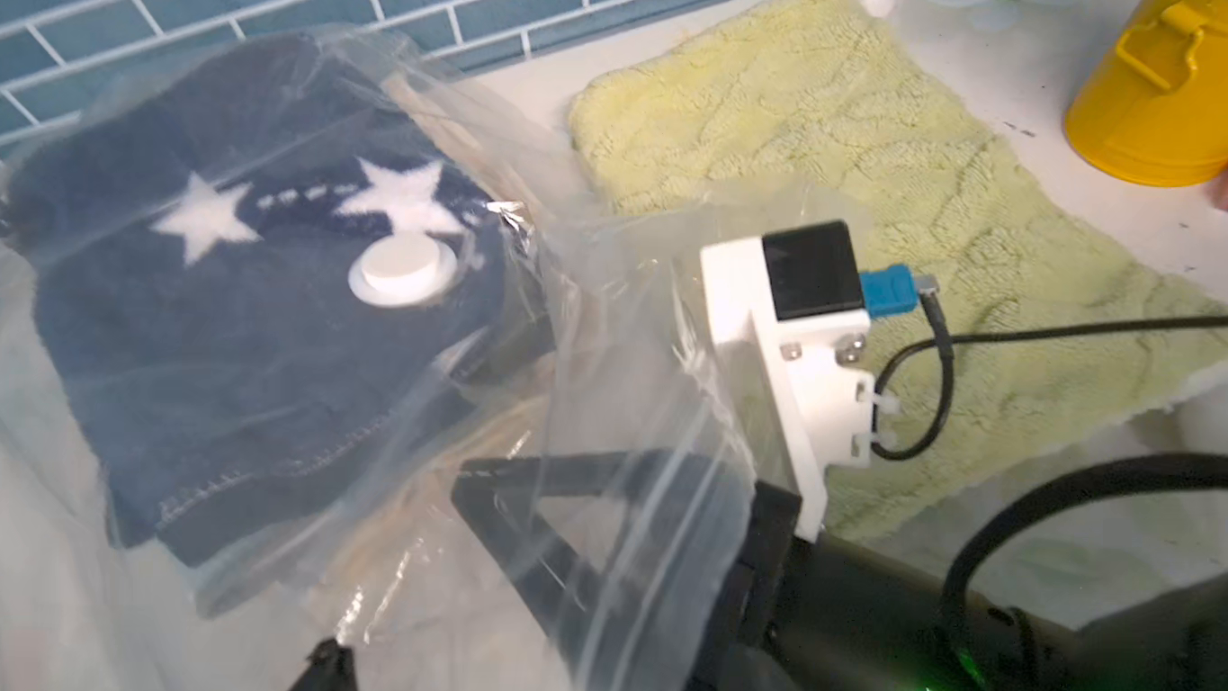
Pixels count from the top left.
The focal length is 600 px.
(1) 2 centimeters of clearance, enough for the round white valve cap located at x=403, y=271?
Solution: no
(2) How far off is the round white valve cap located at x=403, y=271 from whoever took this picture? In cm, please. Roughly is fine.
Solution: ~30 centimeters
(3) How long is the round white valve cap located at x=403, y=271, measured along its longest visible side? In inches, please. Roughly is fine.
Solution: ~2 inches
